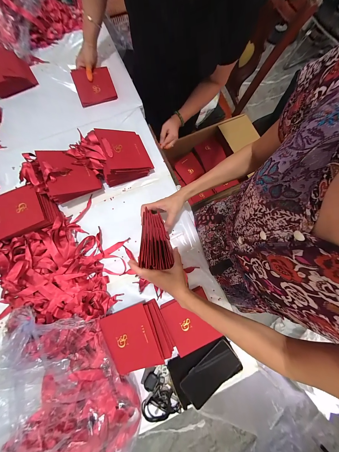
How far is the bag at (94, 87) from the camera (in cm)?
66.4
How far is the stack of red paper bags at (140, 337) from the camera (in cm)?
45.3
